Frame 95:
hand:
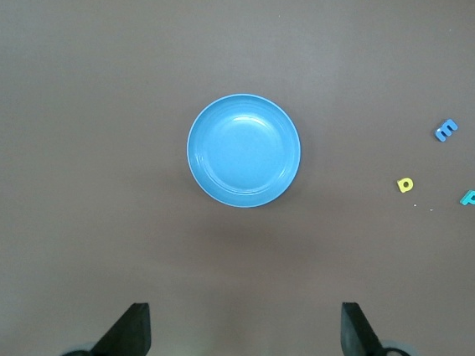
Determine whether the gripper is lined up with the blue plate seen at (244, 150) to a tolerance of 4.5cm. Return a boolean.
False
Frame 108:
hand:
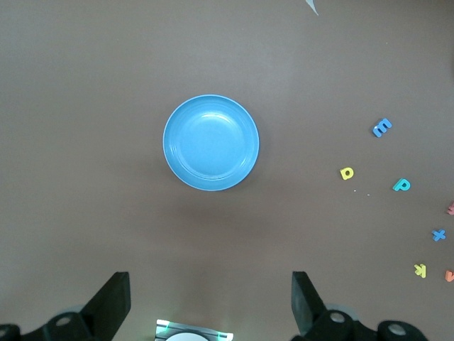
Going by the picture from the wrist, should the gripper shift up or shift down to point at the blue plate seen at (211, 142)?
Up.
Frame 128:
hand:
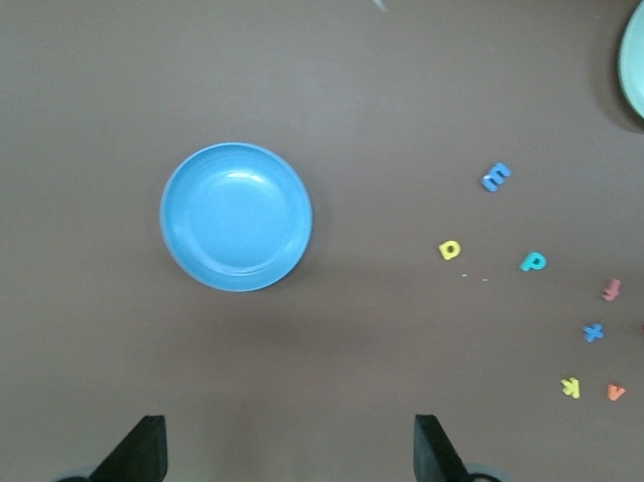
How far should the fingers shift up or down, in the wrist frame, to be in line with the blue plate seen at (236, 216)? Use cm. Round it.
Up by 9cm.
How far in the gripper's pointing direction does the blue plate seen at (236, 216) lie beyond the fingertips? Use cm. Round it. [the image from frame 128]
Approx. 42cm.
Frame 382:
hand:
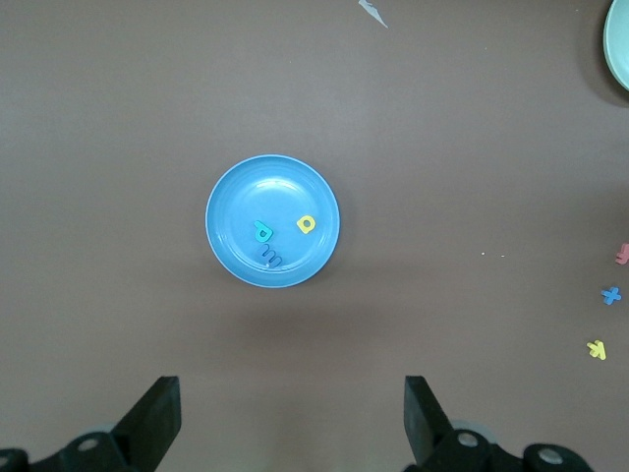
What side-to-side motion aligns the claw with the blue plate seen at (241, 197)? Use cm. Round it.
Left by 10cm.
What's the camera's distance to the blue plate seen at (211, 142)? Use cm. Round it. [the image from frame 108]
Approx. 58cm.
